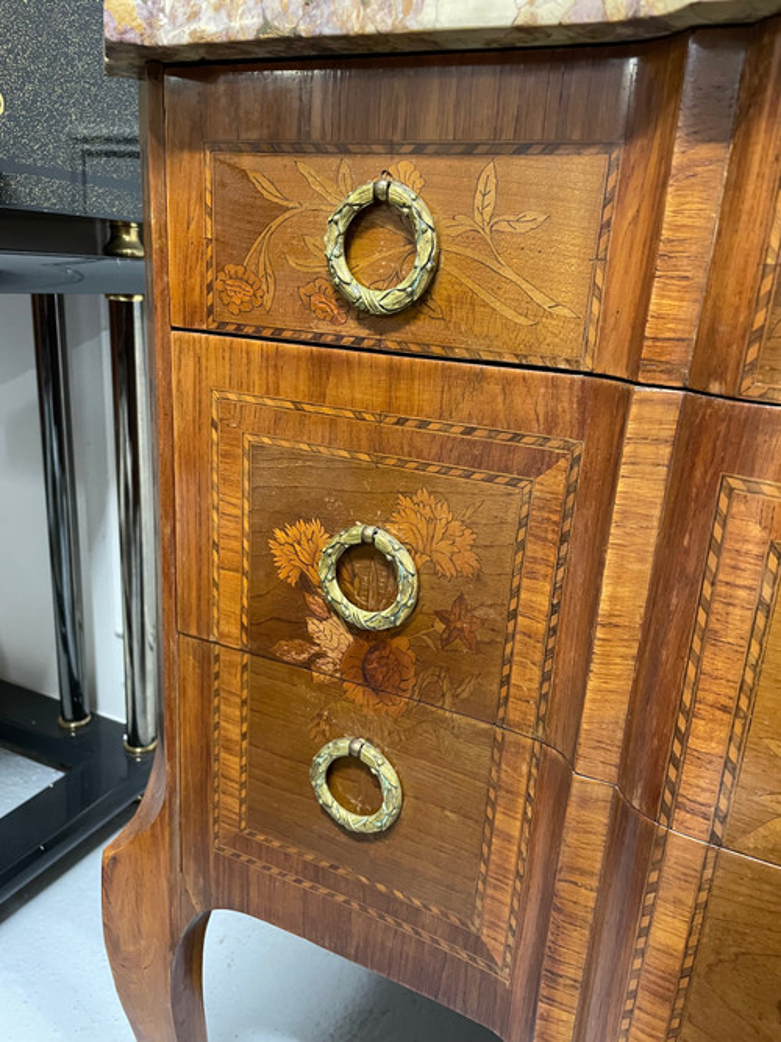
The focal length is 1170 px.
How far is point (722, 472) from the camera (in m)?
0.367
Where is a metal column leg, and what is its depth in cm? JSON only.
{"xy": [135, 511], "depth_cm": 79.4}
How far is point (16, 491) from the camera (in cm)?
92.6
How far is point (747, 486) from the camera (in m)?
0.363
